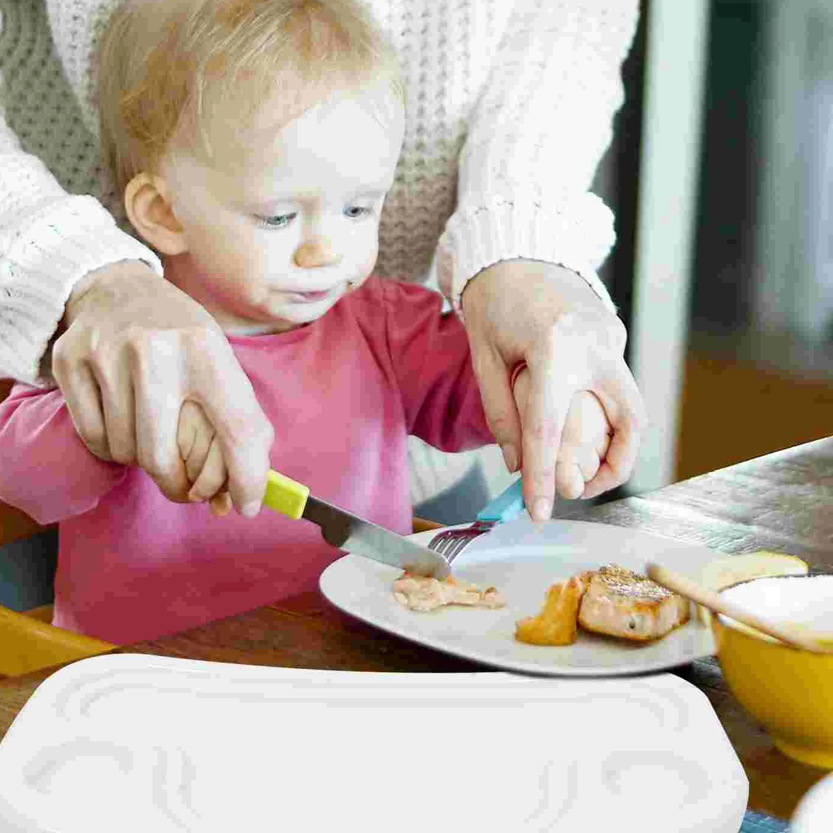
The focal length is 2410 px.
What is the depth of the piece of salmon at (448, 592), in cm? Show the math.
Endpoints: (393, 592), (503, 599)
Physical size ≈ 4.7 cm
Apparent size = √((503 − 393)² + (599 − 592)²) = 110 px
Depth = focal length × physical size / apparent size = 2410 × 4.7 / 110 = 103.0 cm
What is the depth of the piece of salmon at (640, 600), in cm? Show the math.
Endpoints: (581, 594), (687, 619)
Physical size ≈ 4.4 cm
Apparent size = √((687 − 581)² + (619 − 594)²) = 109 px
Depth = focal length × physical size / apparent size = 2410 × 4.4 / 109 = 97.3 cm
